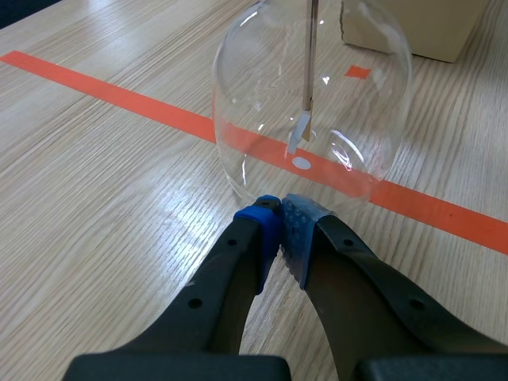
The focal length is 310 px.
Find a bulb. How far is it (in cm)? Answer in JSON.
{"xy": [327, 151], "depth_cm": 19.8}
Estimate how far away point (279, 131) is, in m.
0.212
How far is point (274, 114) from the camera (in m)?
0.223
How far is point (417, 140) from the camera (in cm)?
20.4
